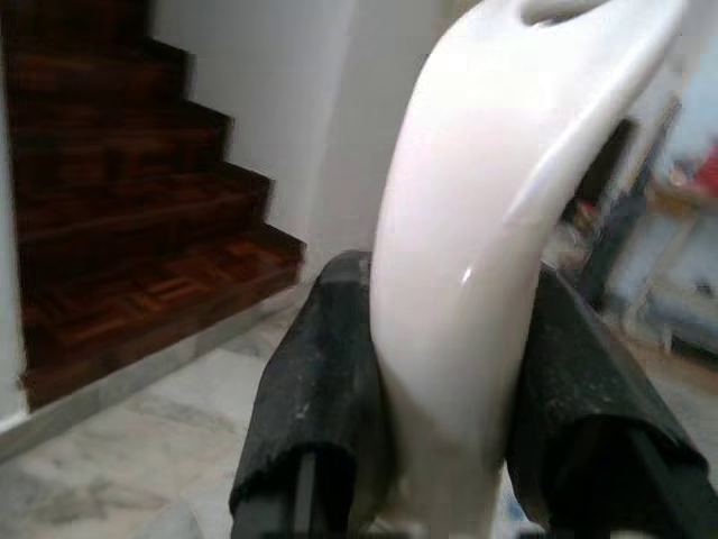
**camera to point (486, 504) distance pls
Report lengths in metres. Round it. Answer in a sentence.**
Relative to the camera, point (486, 504) sits at a depth of 0.07 metres.

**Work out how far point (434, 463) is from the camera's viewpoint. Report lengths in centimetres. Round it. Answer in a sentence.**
The depth of point (434, 463) is 6 centimetres.

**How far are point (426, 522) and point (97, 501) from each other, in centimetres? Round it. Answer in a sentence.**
Taking depth into account, point (426, 522) and point (97, 501) are 104 centimetres apart.

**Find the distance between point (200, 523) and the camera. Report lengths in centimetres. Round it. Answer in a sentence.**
Point (200, 523) lies at roughly 87 centimetres from the camera.

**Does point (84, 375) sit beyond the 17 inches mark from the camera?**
Yep.

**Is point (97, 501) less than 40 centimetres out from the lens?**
Nope.

